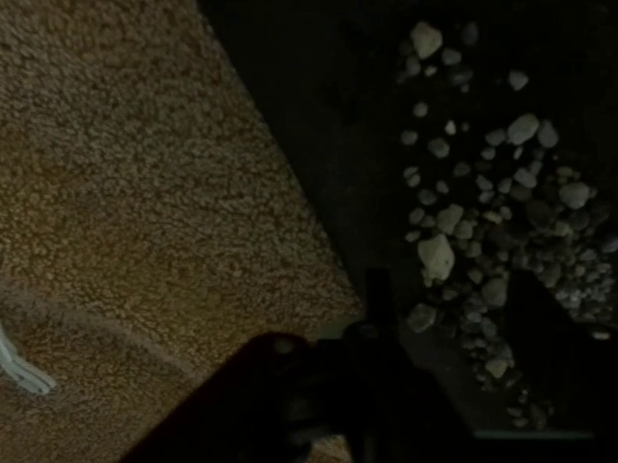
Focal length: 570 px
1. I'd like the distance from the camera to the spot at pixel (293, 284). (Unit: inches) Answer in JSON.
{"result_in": 8.0}
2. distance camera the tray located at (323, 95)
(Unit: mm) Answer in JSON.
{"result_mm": 169}
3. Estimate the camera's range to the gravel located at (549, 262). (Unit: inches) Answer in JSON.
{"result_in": 7.0}
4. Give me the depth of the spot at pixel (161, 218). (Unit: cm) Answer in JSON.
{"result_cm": 19.9}
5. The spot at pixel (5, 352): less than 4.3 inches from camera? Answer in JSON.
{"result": false}
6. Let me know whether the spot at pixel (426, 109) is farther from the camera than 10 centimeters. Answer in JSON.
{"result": true}
